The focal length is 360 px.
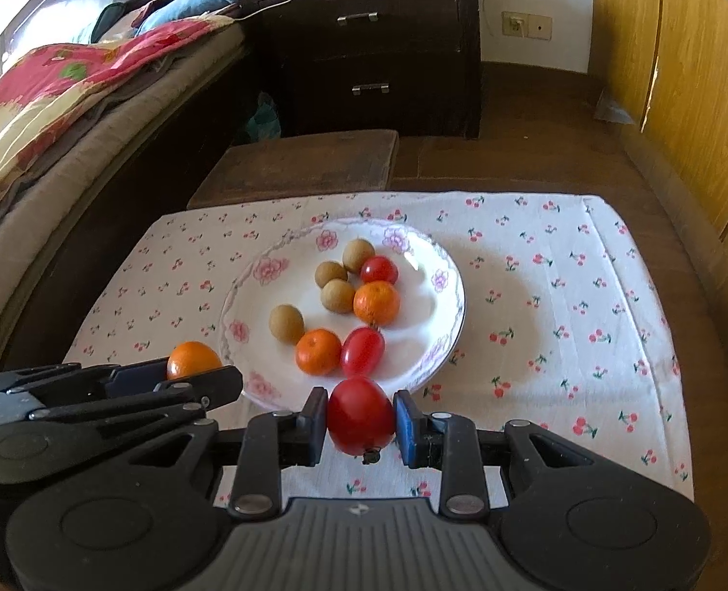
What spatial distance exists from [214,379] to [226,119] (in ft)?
2.31

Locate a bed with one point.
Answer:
(65, 113)

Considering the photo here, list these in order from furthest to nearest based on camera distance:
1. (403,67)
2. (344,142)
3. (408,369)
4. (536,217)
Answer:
(403,67) > (344,142) > (536,217) > (408,369)

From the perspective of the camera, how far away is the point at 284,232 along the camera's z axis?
37.4 cm

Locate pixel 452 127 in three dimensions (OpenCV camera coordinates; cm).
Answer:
(23.4, -45.0, 86.8)

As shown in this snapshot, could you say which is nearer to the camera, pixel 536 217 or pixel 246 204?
pixel 536 217

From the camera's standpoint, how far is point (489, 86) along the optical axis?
104.3 centimetres

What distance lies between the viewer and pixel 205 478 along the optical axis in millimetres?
67

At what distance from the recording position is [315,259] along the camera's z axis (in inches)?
12.56

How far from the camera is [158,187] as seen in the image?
503 mm

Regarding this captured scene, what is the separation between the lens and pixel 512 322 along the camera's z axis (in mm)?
258

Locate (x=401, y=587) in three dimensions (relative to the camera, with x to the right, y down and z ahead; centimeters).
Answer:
(0.5, 3.9, 3.7)

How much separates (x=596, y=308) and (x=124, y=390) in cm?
32.7

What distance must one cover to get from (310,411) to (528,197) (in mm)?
323

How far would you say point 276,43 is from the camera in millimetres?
712

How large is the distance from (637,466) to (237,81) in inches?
36.67

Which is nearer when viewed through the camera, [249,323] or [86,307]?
[249,323]

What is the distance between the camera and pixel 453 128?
2.846ft

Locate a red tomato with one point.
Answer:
[360,414]
